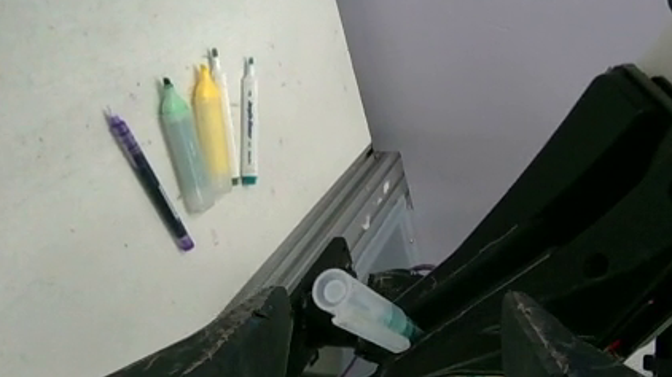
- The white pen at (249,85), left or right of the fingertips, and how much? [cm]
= left by 14
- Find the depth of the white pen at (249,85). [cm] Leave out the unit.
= 55
